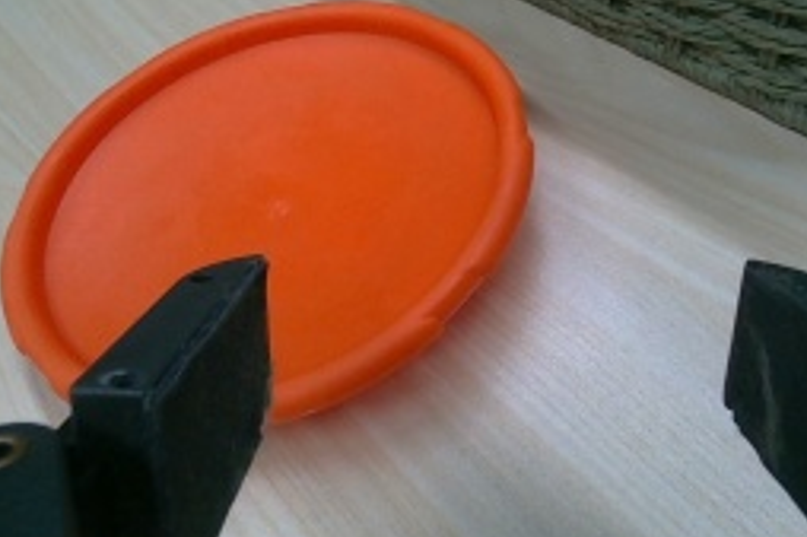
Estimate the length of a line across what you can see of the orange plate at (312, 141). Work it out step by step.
True span ≈ 14.2 cm
Opposite edges: (21, 342), (516, 95)
Span in pixels = √((516 - 21)² + (342 - 95)²) = 553 px
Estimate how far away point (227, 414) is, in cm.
8.0
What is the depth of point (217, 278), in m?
0.089
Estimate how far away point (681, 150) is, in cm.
19.7
